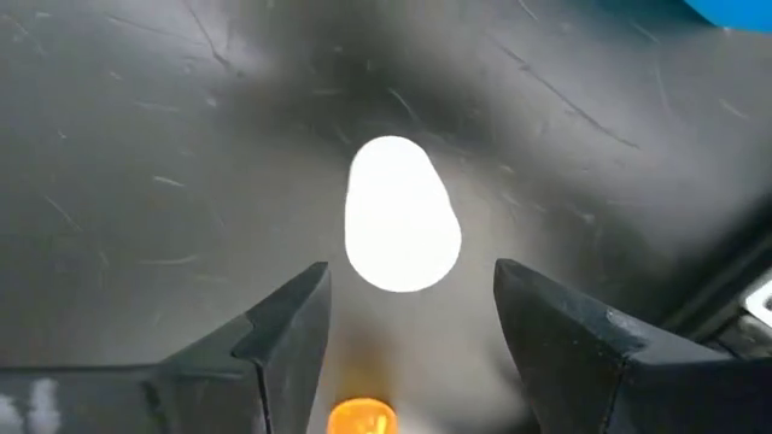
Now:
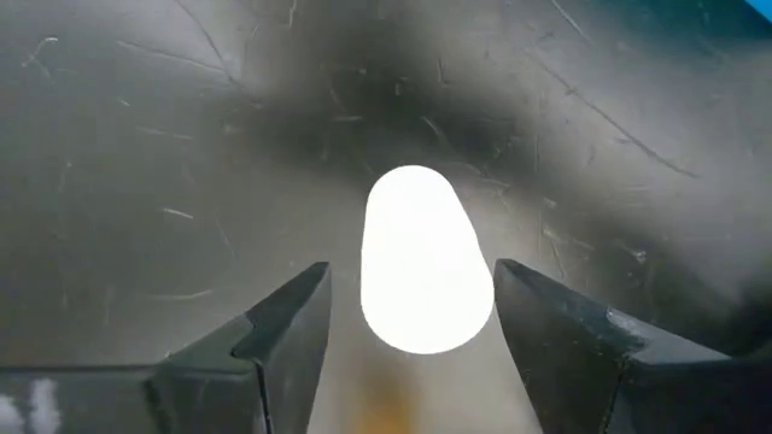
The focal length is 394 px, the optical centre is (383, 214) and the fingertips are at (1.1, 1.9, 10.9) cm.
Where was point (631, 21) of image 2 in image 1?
[577, 6]
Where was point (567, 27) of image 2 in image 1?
[520, 10]
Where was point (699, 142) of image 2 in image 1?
[636, 115]
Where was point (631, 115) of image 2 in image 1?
[577, 89]
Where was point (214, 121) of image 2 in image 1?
[200, 95]
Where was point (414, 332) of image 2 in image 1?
[391, 272]
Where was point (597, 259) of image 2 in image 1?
[550, 221]
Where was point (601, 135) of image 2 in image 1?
[551, 108]
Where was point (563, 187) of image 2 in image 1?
[519, 155]
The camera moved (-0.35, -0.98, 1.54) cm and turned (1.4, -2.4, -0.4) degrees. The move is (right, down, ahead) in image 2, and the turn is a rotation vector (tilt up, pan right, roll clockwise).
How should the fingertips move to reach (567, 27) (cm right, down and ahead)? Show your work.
Match in image 1: (520, 10)
Lens distortion: small
With the camera's turn undone = (520, 10) rotated by (-1.4, 2.4, 0.4) degrees = (538, 20)
Shift in x = 538 - 567 = -29 px
Pixels from centre = 538 - 383 = 155 px
Depth = (focal length × move right - pixels from centre × move ahead) / shift = (394 × (-0.35) - 155 × 1.54) / (-29) = (-137.9 - 238.7) / (-29) = -376.6 / (-29) = 13.0 cm
Right of the camera = (x - centre x) × depth / focal length = (567 - 383) × 13.0 / 394 = 6.1 cm
Down from the camera = (y - centre y) × depth / focal length = (27 - 214) × 13.0 / 394 = -6.2 cm
From the fingertips = (right, down, depth) - fingertips = (6.1, -6.2, 13.0) - (1.1, 1.9, 10.9) = (5.0, -8.1, 2.1) cm
If I closed now, would that point be between the fingertips? no
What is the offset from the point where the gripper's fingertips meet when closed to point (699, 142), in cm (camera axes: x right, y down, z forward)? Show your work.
Match in image 1: (636, 115)
Lens distortion: small
With the camera's turn undone = (636, 115) rotated by (-1.4, 2.4, 0.4) degrees = (659, 124)
Shift in x = 659 - 699 = -40 px
Pixels from centre = 659 - 383 = 276 px
Depth = (focal length × move right - pixels from centre × move ahead) / shift = (394 × (-0.35) - 276 × 1.54) / (-40) = (-137.9 - 425.04) / (-40) = -562.94 / (-40) = 14.1 cm
Right of the camera ≈ 11.5 cm
Down from the camera ≈ -2.6 cm
From the fingertips = (right, down, depth) - fingertips = (11.5, -2.6, 14.1) - (1.1, 1.9, 10.9) = (10.4, -4.5, 3.2) cm
If I closed now, would that point be between the fingertips? no
